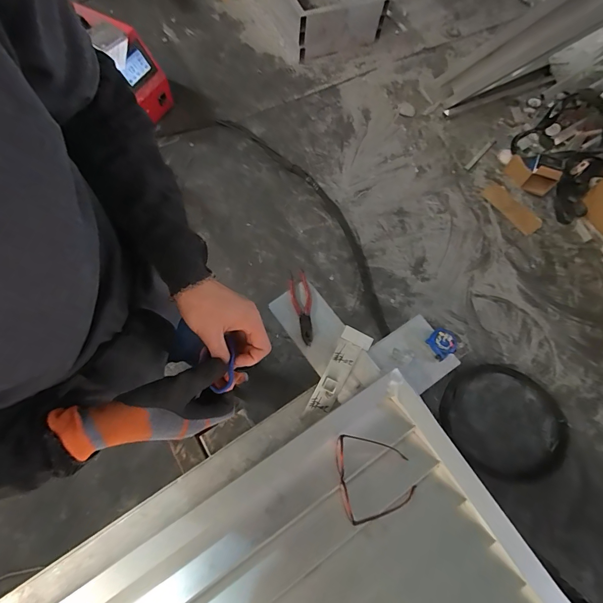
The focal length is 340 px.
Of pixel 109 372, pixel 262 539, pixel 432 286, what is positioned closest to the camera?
pixel 109 372

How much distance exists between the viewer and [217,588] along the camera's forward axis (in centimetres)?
58.0

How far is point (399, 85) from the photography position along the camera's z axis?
1917 millimetres

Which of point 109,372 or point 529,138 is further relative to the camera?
point 529,138

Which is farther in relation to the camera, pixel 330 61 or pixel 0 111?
pixel 330 61

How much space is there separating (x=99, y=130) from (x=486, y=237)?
1678 millimetres

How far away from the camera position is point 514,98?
1.87 m

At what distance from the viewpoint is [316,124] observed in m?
1.84

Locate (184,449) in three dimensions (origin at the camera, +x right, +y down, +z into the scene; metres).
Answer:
(-0.259, 0.325, 0.759)

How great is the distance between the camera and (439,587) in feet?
2.03

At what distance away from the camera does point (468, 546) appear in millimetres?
647

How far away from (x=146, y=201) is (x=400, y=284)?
131.9 cm

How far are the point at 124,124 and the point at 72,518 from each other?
54.05 inches

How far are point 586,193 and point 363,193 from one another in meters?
1.03

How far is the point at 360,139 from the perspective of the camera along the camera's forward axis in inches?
72.01

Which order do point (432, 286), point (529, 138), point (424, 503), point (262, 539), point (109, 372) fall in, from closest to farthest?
point (109, 372) → point (262, 539) → point (424, 503) → point (432, 286) → point (529, 138)

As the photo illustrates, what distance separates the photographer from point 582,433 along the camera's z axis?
52.94 inches

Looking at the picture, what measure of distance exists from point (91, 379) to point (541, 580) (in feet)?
2.58

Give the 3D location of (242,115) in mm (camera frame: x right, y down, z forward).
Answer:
(-316, -993, 1838)

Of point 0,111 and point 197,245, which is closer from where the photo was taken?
point 0,111

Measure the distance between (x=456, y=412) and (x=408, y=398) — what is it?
0.79 m

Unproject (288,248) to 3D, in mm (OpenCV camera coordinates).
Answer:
(-59, -246, 1589)

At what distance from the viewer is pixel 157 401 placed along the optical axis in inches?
14.98
